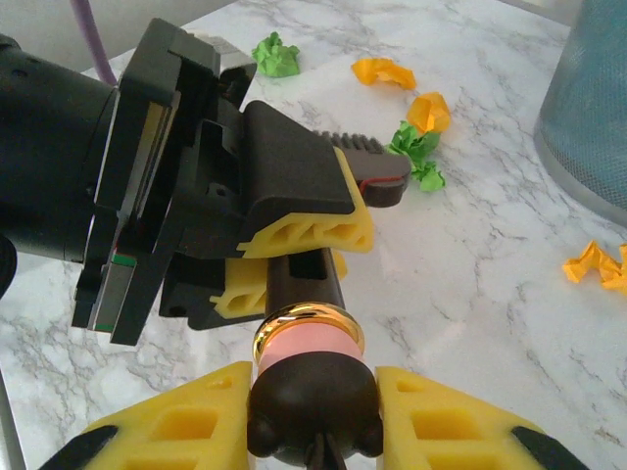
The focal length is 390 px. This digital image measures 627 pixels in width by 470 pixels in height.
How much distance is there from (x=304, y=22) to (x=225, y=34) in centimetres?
11.5

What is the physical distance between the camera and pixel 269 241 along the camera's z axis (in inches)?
4.47

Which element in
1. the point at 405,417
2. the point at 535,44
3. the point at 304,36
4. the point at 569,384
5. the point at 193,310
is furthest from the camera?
the point at 304,36

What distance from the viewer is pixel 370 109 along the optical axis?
43.1cm

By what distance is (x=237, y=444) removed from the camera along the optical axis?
0.065 m

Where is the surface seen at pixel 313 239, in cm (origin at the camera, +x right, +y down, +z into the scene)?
(0.0, 0.0, 12.3)

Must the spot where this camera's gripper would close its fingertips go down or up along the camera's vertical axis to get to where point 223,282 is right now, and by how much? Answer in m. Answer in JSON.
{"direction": "up", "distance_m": 0.021}

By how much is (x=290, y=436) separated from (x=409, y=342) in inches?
8.66

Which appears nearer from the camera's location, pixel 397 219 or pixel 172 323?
pixel 172 323

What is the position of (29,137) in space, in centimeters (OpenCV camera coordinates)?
(-7.3, -2.6, 9.9)

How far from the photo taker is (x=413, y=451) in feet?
0.190

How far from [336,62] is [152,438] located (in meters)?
0.501

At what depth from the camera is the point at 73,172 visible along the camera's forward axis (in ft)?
0.340

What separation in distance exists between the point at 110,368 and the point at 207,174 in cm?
25.5

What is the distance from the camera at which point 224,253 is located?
0.362 feet

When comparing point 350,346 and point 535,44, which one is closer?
point 350,346

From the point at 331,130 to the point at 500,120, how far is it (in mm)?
176

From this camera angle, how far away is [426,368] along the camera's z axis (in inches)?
10.64

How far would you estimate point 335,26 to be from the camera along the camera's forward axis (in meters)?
0.538

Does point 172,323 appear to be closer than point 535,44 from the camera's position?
Yes

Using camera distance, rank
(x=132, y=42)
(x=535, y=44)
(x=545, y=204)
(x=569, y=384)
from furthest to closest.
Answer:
(x=132, y=42), (x=535, y=44), (x=545, y=204), (x=569, y=384)

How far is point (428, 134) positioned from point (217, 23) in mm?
404

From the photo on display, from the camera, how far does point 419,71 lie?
460 millimetres

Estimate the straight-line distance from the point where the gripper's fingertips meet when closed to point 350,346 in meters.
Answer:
0.013

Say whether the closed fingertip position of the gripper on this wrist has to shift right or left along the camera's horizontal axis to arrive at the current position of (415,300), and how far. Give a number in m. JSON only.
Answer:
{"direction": "right", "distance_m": 0.079}

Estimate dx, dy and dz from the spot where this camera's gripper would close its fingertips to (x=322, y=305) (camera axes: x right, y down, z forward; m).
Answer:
(0.002, -0.018, 0.010)

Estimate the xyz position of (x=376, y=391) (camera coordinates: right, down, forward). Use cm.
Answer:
(1.3, 3.2, 8.0)
